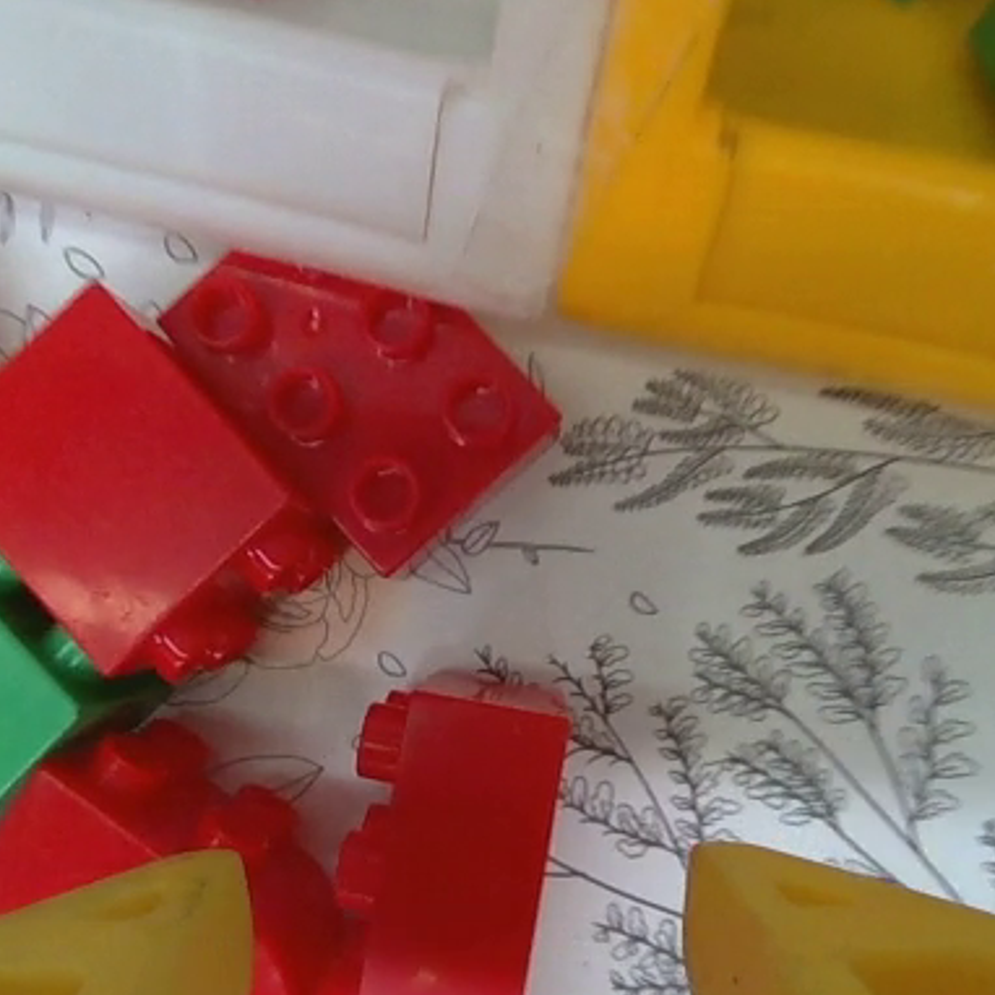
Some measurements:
the red lego at (139, 514), width
In mm, please.
approximately 32 mm
Measure the red lego at (139, 514) for me, longest side. In mm, please.
approximately 46 mm
